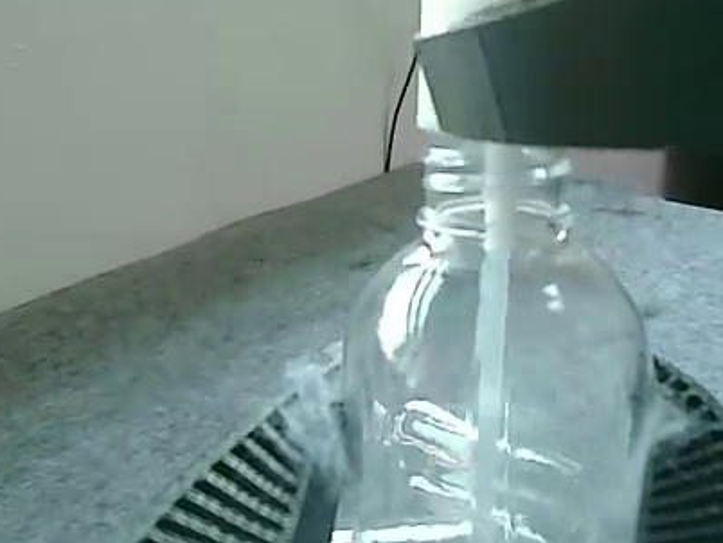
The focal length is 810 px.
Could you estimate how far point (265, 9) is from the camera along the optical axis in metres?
0.59

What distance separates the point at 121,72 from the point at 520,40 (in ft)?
1.59

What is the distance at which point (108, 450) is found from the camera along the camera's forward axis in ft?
1.25

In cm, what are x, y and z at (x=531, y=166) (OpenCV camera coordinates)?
(2.1, -1.3, 10.0)

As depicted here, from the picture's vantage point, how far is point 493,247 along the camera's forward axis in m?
0.10

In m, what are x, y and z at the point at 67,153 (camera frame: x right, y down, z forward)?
(-0.182, -0.073, 0.515)

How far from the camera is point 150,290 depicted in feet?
1.77

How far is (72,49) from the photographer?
0.50 metres

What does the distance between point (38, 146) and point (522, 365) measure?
1.510 feet

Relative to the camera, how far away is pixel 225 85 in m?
0.58

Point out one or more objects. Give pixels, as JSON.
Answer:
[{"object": "upright clear bottle", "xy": [479, 419]}]

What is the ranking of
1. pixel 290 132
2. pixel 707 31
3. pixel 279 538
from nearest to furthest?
pixel 707 31 < pixel 279 538 < pixel 290 132

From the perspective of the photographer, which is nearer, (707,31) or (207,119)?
(707,31)

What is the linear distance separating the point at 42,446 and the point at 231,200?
270 mm

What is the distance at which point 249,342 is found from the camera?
472mm

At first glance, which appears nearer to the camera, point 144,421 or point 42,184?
point 144,421

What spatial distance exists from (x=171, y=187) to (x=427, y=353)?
19.47 inches

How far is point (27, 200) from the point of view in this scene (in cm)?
50.6
